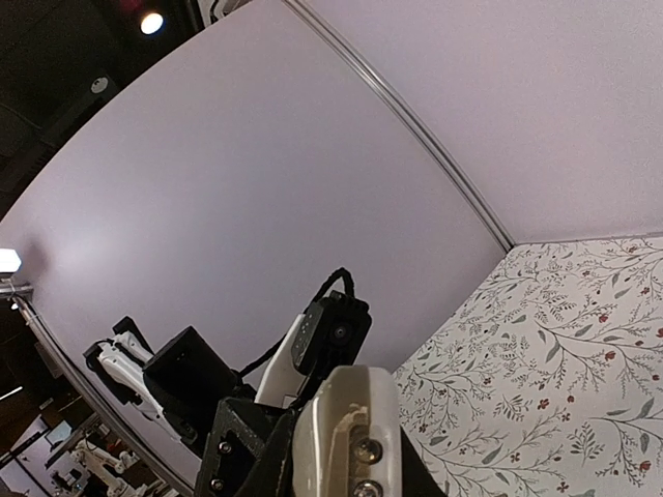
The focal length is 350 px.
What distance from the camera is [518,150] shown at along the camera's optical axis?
0.61 metres

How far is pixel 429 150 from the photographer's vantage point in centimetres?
83.0

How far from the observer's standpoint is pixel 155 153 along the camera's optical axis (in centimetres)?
72.4

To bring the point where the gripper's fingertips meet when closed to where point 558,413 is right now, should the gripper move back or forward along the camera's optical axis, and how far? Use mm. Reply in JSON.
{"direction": "forward", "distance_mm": 237}

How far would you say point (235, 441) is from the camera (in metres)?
0.15

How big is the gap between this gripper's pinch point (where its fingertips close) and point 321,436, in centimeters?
3.9

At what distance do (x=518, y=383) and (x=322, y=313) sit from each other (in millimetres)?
389

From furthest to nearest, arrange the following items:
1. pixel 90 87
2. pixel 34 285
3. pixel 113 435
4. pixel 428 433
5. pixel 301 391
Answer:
1. pixel 90 87
2. pixel 113 435
3. pixel 34 285
4. pixel 428 433
5. pixel 301 391

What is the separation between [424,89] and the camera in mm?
710

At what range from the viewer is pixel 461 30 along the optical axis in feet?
1.65

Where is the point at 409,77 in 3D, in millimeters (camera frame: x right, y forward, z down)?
(171, 718, -382)

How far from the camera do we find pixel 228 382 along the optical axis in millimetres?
254

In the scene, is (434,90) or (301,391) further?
(434,90)

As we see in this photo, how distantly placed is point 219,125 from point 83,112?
7.467 ft

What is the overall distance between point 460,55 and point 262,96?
45.3 cm

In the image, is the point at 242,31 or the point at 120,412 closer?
the point at 120,412

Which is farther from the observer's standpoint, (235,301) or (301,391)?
(235,301)

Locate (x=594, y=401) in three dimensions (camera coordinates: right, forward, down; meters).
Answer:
(0.299, 0.302, 0.176)

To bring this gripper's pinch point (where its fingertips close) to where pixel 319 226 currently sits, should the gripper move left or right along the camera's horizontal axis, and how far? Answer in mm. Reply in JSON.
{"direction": "left", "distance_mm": 31}

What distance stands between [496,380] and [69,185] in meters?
0.97

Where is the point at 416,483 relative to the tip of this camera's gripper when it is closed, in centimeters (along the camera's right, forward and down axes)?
(1.6, -3.2, -0.4)

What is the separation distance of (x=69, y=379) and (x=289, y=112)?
84.1cm

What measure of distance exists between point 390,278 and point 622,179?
531 mm

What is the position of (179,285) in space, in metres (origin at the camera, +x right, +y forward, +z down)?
(-0.337, 0.727, 0.083)

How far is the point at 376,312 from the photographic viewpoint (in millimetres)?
794

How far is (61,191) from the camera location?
0.68 m

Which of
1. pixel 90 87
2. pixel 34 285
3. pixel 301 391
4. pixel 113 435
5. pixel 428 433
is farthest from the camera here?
pixel 90 87
